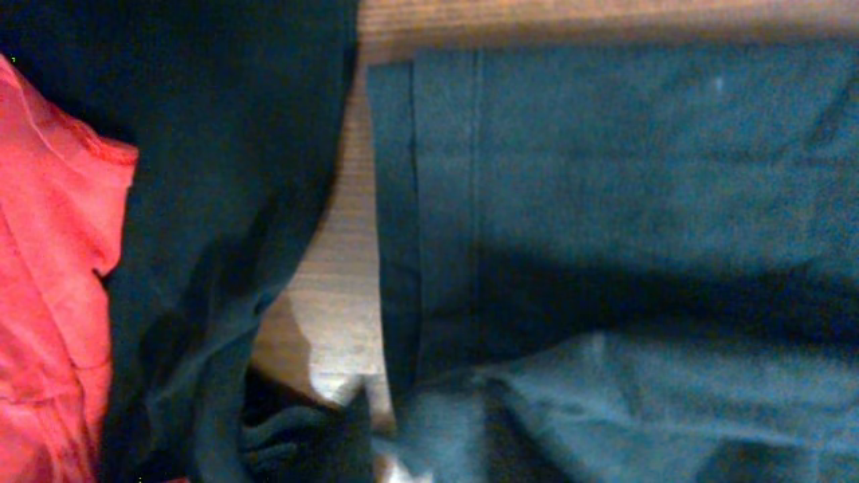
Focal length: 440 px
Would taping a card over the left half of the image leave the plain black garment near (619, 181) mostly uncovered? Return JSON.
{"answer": "yes"}
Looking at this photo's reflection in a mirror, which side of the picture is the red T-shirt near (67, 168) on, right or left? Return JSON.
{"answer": "right"}
